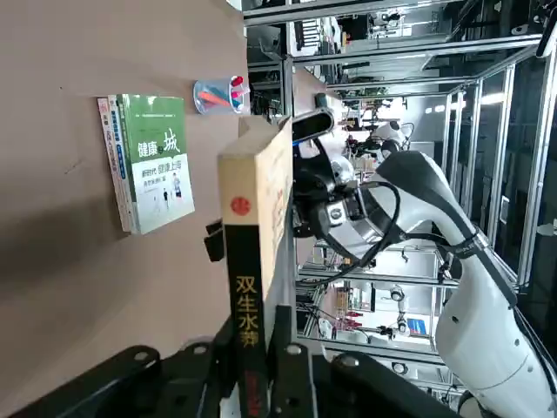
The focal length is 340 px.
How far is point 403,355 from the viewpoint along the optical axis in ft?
4.051

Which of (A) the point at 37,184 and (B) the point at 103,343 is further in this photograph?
(B) the point at 103,343

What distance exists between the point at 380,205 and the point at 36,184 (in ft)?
1.469

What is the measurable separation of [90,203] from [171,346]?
0.391 metres

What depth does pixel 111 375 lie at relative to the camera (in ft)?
0.311

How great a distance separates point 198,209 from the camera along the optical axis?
0.860m

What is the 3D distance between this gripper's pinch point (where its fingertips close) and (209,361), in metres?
0.056

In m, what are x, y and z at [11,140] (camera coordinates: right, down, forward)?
(-0.332, -0.091, 0.415)

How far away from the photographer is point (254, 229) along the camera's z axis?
9.7 cm

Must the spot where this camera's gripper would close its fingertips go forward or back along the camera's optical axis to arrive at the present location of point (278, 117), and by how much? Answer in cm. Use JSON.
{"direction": "forward", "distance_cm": 3.0}

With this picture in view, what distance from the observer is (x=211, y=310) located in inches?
36.97

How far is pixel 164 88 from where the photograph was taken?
71.1cm

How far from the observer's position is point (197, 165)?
2.788ft

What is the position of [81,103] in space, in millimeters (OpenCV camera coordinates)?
(-303, -169, 511)

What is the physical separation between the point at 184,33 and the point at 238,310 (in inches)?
32.65

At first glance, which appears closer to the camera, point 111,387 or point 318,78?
point 111,387

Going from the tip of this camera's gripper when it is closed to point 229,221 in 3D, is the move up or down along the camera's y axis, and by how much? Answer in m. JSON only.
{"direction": "up", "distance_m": 0.048}

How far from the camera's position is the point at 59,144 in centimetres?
47.8

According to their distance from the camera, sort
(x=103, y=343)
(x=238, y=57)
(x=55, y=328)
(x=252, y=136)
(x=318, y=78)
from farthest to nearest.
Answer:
(x=318, y=78) > (x=238, y=57) > (x=103, y=343) > (x=55, y=328) > (x=252, y=136)

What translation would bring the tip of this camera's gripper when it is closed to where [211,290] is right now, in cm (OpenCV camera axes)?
(-18.2, 16.3, 78.6)

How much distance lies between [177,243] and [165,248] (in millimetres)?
46

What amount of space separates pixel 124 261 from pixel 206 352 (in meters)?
0.567

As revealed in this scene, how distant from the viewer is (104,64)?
21.72 inches

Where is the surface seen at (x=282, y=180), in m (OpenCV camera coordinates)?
(0.001, -0.014, 0.146)

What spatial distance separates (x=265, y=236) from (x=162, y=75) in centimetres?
70.7

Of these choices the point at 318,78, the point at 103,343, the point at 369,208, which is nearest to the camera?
the point at 369,208
